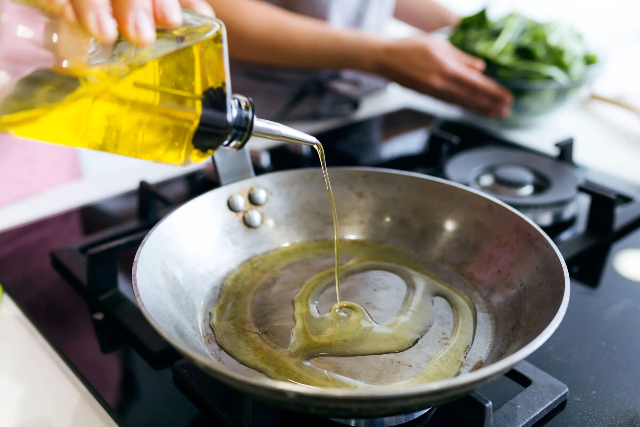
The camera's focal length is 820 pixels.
What is the depth value of the burner cap at (519,181)?
Answer:
713mm
What would a ruler say the burner cap at (519,181) is, lengthwise?
Answer:
115mm
